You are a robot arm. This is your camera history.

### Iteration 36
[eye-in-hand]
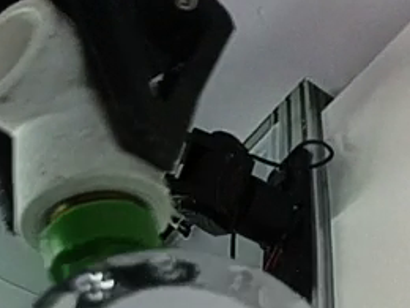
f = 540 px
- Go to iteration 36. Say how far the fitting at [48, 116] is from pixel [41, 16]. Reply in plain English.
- The distance from the fitting at [48, 116] to pixel [41, 16] is 30 mm.

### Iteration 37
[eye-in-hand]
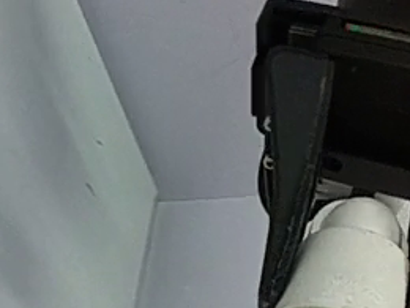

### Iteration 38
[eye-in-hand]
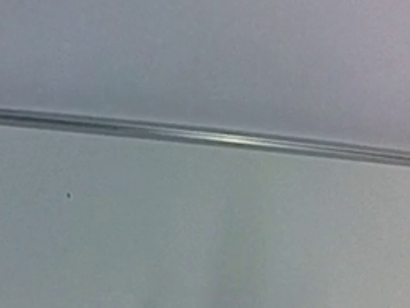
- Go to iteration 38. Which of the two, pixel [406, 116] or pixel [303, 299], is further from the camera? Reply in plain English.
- Of pixel [406, 116] and pixel [303, 299], the more remote from the camera is pixel [406, 116].
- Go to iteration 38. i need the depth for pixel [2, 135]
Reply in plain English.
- Seen from the camera, pixel [2, 135] lies at a depth of 629 mm.
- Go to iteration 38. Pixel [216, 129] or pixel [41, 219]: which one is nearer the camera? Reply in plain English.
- Comparing pixel [216, 129] with pixel [41, 219], the nearer to the camera is pixel [41, 219].
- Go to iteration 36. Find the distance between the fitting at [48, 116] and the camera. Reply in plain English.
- Measured from the camera, the fitting at [48, 116] is 123 mm away.
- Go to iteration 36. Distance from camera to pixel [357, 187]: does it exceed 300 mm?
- yes
